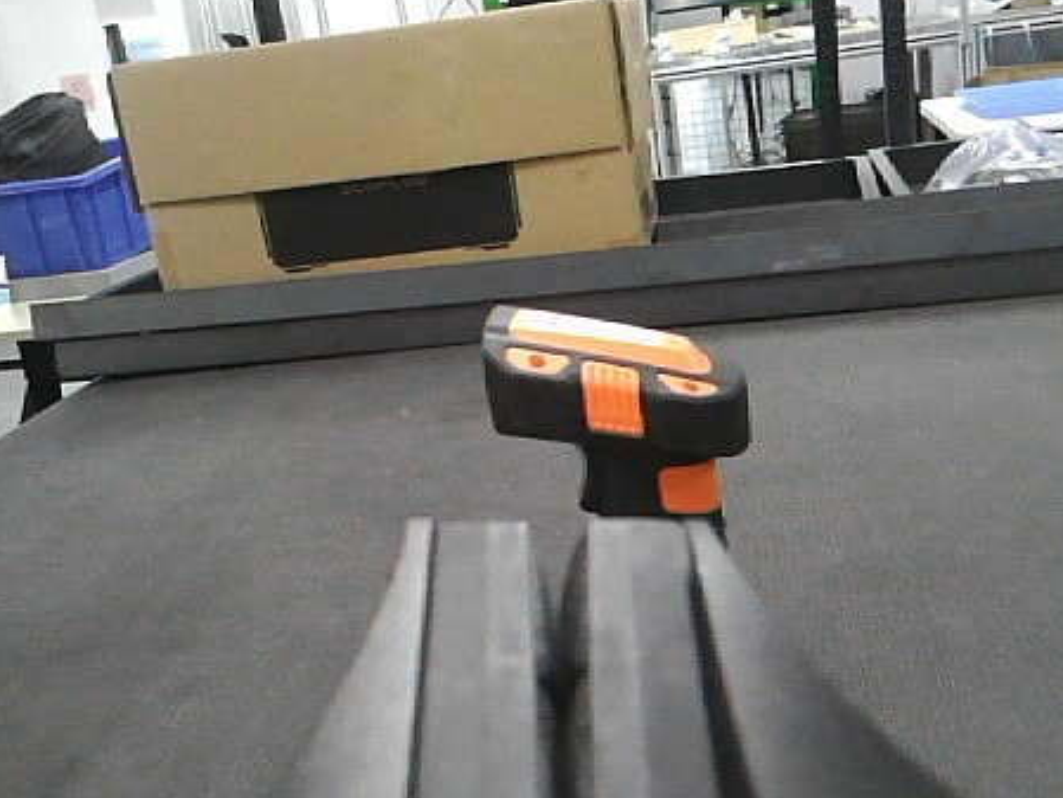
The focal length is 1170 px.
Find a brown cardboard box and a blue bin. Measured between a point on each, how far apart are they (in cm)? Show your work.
Brown cardboard box: at (465, 138), depth ~ 108.1 cm
Blue bin: at (53, 226), depth ~ 189.0 cm
Offset in the image plane ~ 72.4 cm
Depth offset = 189.0 - 108.1 = 80.9 cm
Straight-line distance = sqrt(offset in the image plane**2 + depth offset**2) = sqrt(72.4**2 + 80.9**2) = 108.6 cm
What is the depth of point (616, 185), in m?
1.082
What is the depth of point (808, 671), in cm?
9.0
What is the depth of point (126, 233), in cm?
199.8
